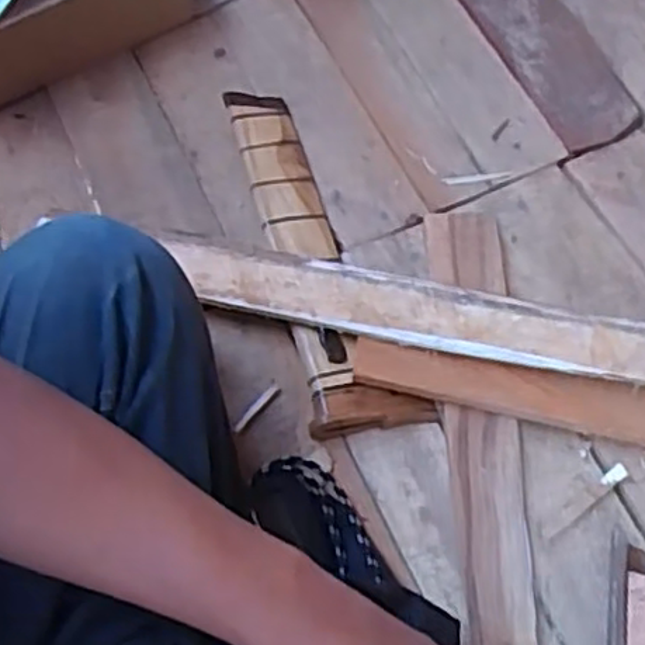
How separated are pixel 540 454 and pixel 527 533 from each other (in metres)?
0.068

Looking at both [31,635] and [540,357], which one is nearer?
[31,635]

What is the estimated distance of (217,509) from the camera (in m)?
0.432

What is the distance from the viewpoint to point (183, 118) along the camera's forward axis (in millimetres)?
824

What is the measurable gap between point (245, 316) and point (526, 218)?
26.1cm

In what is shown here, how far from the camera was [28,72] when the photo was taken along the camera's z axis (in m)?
0.794

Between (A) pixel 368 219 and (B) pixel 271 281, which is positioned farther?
(A) pixel 368 219

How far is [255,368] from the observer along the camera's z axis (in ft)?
2.324

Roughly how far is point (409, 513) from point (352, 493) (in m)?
0.045

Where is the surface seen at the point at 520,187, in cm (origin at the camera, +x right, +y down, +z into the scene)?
(17.6, -12.0, 78.1)

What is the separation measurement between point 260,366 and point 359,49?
349 mm

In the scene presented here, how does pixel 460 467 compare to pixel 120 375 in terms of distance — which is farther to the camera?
pixel 460 467

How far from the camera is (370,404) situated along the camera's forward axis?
2.209 feet

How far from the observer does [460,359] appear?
66.5cm

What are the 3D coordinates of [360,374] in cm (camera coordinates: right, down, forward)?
(2.9, 3.9, 67.2)

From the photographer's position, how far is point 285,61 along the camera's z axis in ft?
2.774

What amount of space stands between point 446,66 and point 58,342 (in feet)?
1.761

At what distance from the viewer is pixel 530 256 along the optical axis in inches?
29.78

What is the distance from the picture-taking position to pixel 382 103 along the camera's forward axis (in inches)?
32.41

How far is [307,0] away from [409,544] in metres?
0.563

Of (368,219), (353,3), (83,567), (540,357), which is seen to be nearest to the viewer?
(83,567)

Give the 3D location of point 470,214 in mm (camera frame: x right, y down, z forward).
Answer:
(126, -93, 753)

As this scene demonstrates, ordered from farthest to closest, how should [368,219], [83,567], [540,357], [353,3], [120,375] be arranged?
[353,3] > [368,219] > [540,357] > [120,375] > [83,567]
